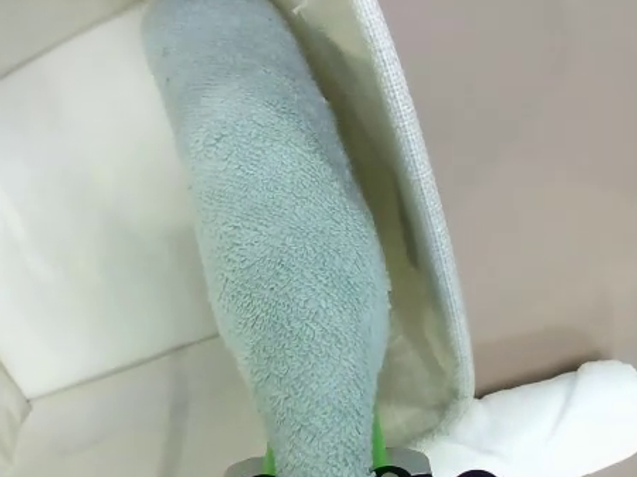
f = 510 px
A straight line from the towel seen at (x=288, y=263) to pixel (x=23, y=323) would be 8.7 in long.
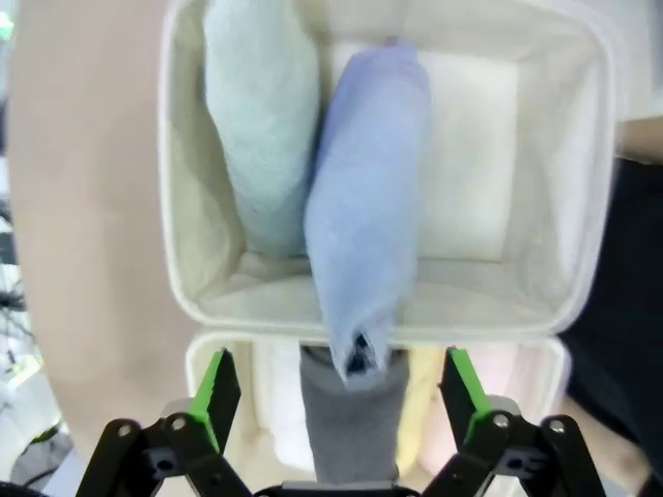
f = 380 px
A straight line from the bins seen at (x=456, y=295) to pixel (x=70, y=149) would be 16.6 in long.
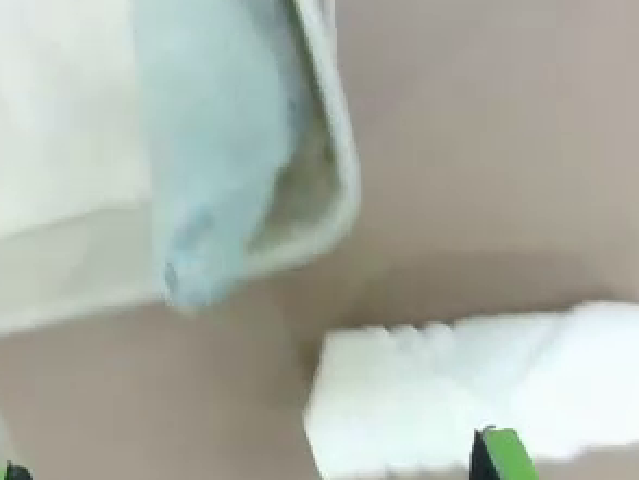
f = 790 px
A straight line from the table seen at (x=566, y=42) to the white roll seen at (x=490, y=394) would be 8.4 in long.
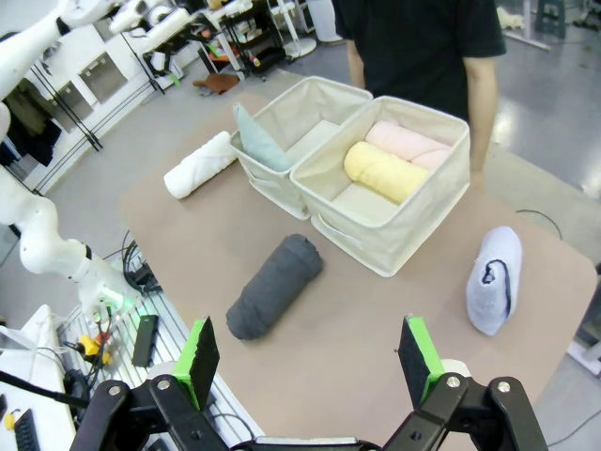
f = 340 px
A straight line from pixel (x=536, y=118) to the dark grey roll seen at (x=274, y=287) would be 83.6 in long.
